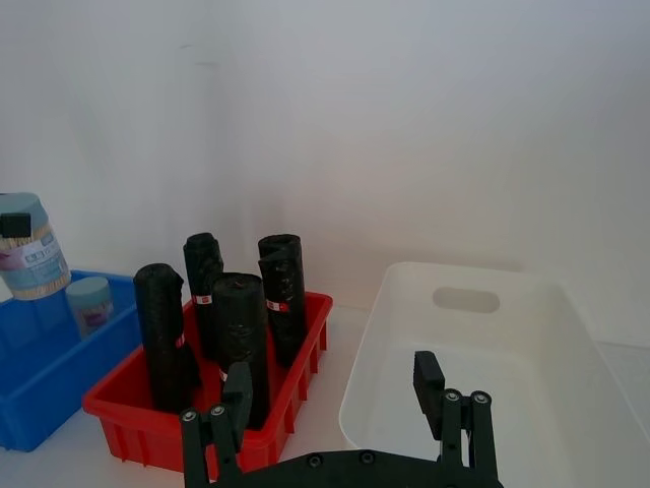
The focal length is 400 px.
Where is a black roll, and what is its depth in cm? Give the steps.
Position in the image: (173, 368)
Edge pixels: (142, 342), (183, 335)
Size in the image = √((183 − 142)² + (342 − 335)²) = 42 px
Real size ≈ 3.7 cm
Depth = focal length × real size / size in the image = 400 × 3.7 / 42 = 35.2 cm
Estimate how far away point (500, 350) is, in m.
0.492
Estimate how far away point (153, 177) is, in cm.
63.2
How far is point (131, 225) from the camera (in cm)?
68.0
